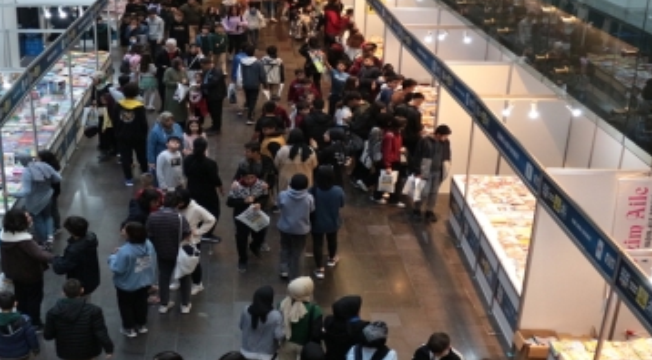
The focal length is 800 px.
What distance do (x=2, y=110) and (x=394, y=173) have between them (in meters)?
5.27

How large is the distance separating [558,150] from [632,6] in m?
2.99

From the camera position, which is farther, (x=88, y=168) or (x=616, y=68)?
(x=88, y=168)

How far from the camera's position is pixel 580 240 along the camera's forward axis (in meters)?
6.34

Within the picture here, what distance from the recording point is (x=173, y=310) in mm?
8574

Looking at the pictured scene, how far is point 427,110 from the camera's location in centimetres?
1324

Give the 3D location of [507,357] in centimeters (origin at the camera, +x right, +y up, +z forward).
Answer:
(176, -174, 806)

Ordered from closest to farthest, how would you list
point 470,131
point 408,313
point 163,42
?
1. point 408,313
2. point 470,131
3. point 163,42

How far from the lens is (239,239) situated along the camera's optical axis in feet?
30.5

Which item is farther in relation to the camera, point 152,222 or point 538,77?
point 538,77

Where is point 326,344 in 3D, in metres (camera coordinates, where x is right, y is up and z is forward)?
(0.00, -1.33, 6.54)

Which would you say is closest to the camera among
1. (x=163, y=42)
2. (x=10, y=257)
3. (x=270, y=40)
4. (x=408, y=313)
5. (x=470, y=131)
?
(x=10, y=257)

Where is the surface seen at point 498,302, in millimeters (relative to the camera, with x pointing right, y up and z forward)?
(1782, -1285, 8613)

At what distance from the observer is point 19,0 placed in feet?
52.4

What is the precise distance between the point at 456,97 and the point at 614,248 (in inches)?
174

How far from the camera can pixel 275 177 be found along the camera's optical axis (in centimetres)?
995

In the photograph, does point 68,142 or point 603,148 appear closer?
point 603,148

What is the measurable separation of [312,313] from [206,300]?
8.38ft

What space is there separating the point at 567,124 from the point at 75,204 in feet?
21.5

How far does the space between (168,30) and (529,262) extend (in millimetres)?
12847

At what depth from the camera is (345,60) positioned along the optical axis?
14.1m

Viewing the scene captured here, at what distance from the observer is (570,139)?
9.75m

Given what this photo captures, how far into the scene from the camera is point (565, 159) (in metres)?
10.00
